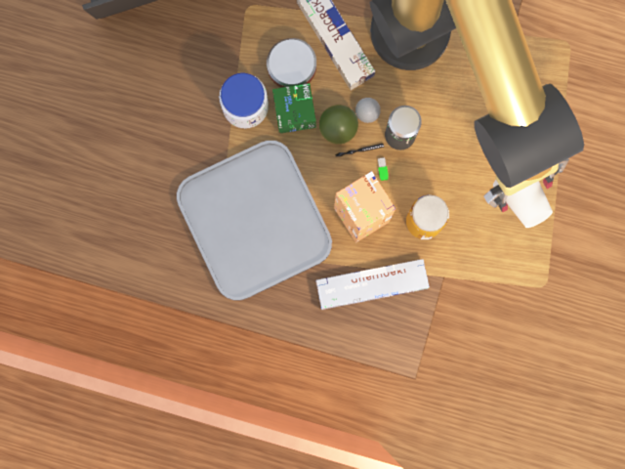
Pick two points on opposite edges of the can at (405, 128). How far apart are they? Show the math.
Real span ≈ 4.9 cm
Edges: (388, 121), (416, 133)
Apparent span = √((416 - 388)² + (133 - 121)²) = 30 px
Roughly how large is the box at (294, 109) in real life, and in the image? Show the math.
Real span ≈ 7.6 cm
Edges: (291, 86), (298, 130)
Apparent span = √((298 - 291)² + (130 - 86)²) = 45 px
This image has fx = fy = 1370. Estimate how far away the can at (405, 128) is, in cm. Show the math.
Distance from the camera = focal length × real span / apparent span = 1370 × 4.9 / 30 = 223.8 cm
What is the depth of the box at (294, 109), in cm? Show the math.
Distance from the camera = focal length × real span / apparent span = 1370 × 7.6 / 45 = 231.4 cm
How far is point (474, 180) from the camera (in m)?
2.337
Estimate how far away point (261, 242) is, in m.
2.323
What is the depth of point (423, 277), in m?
2.282
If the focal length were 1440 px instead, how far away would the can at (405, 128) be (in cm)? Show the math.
Distance from the camera = focal length × real span / apparent span = 1440 × 4.9 / 30 = 235.2 cm
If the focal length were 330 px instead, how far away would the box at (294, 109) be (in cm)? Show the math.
Distance from the camera = focal length × real span / apparent span = 330 × 7.6 / 45 = 55.7 cm
